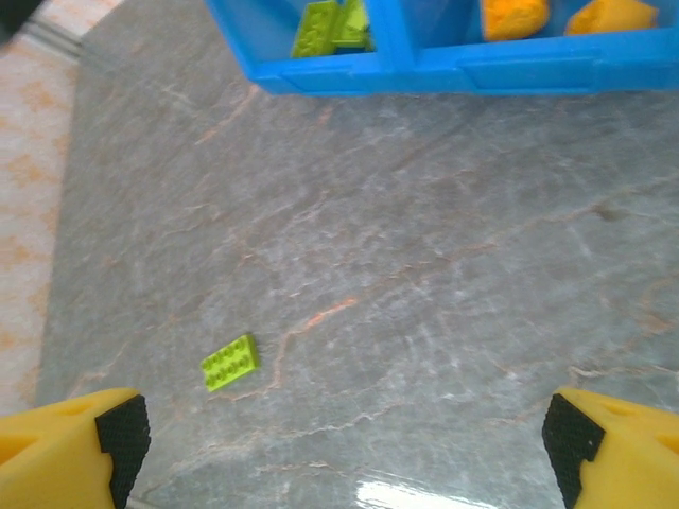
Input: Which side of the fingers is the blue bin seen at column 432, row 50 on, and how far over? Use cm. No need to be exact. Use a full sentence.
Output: The side-to-side move that centers the gripper on the blue bin seen at column 432, row 50 is 5cm to the right.
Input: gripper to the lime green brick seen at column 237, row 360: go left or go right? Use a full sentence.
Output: With the gripper as reference, the lime green brick seen at column 237, row 360 sits to the left.
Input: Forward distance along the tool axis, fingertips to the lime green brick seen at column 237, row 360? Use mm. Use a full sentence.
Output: The fingertips would come level with the lime green brick seen at column 237, row 360 after a forward move of 223mm.
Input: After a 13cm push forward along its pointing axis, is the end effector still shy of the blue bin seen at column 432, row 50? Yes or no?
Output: Yes.
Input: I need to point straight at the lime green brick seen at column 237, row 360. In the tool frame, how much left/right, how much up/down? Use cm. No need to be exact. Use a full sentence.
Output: To line the gripper up with the lime green brick seen at column 237, row 360 in its own frame, it should move 10cm to the left and 18cm down.
